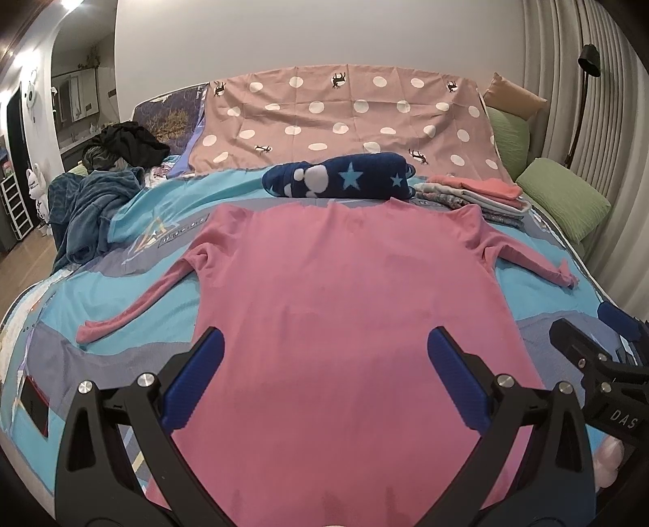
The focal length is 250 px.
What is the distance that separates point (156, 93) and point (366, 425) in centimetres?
176.2

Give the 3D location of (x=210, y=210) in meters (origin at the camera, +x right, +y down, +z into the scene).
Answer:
(-0.276, -0.114, 0.554)

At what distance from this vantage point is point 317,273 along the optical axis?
315 mm

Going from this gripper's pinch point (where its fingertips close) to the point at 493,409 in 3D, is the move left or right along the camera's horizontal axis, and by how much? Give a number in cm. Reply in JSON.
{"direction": "right", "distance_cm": 5.4}

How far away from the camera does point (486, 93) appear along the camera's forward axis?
961 mm

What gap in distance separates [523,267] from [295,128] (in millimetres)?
971

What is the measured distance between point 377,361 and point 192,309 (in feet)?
0.748

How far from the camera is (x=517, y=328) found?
0.752ft

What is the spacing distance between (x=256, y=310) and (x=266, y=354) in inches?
2.34

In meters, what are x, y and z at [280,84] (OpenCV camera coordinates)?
(-0.214, -0.836, 0.987)

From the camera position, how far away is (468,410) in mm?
64

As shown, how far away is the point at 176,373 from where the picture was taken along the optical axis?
0.072 meters

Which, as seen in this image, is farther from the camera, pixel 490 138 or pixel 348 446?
pixel 490 138

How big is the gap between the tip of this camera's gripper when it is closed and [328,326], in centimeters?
12.6

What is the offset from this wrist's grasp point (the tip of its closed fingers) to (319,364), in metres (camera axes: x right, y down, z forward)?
(-0.004, 0.064, 0.086)

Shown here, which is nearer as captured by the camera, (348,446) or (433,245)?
(348,446)

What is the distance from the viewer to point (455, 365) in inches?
3.23

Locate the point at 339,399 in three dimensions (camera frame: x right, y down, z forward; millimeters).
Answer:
(12, 122, 188)

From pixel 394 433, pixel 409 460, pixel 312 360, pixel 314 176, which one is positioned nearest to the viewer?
pixel 409 460

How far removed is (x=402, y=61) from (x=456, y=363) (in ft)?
4.746

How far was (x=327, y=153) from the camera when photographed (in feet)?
2.719

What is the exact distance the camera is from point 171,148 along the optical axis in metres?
0.957

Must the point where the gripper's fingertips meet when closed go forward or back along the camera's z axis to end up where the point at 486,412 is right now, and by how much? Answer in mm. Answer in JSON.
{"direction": "back", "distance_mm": 76}

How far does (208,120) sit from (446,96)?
119.3 cm

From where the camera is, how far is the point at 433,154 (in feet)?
3.016

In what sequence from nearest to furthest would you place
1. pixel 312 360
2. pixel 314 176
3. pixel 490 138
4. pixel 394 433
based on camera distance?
pixel 394 433, pixel 312 360, pixel 314 176, pixel 490 138

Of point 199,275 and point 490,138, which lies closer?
point 199,275
